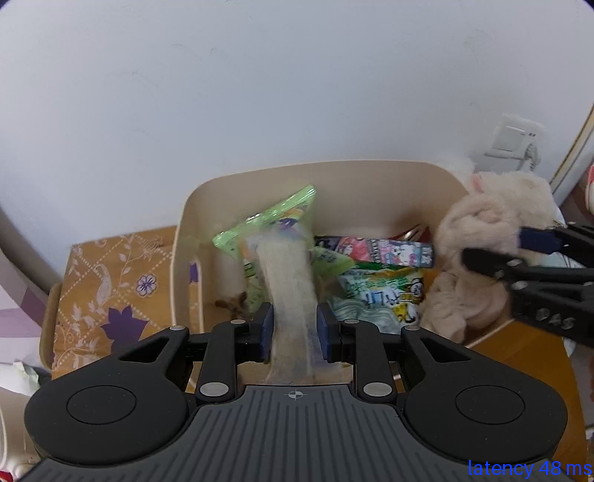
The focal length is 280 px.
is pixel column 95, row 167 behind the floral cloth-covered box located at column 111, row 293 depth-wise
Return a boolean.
False
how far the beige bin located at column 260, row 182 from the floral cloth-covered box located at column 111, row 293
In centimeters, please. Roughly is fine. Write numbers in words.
Twenty-four centimetres
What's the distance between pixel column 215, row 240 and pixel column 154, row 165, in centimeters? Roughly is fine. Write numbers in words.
Twelve centimetres
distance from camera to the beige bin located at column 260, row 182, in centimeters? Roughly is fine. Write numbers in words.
Twenty-eight centimetres
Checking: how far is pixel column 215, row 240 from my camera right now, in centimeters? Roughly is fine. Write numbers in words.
Thirty centimetres
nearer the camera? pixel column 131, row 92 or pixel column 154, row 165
Pixel column 131, row 92
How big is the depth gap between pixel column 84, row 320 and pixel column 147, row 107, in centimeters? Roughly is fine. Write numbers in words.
Five centimetres
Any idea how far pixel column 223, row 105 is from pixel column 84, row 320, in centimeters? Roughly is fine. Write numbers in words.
Thirty-two centimetres
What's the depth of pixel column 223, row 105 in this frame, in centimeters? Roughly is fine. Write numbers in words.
Twenty-five centimetres
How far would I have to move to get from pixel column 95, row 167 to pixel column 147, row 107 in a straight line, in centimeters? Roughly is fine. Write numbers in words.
Eleven centimetres
